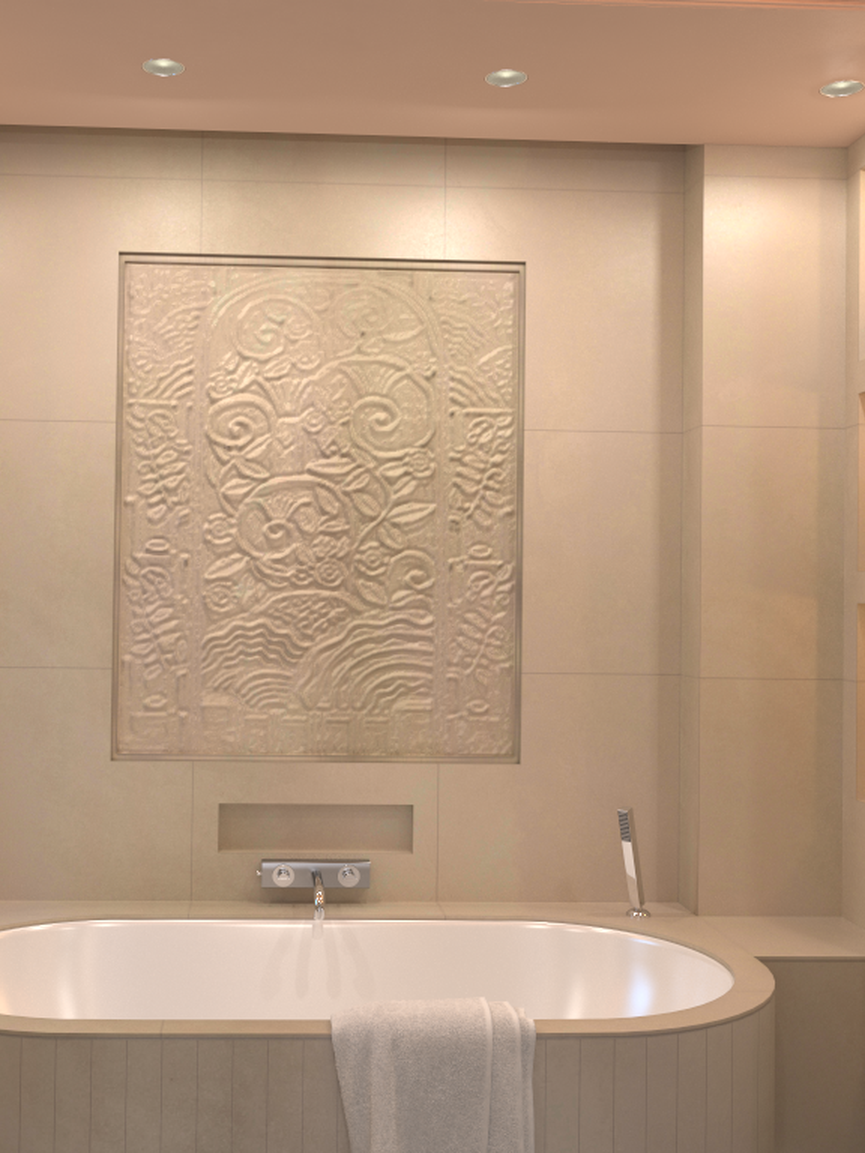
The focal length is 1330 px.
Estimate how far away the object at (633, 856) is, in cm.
333.8
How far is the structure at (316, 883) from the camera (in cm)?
333.8
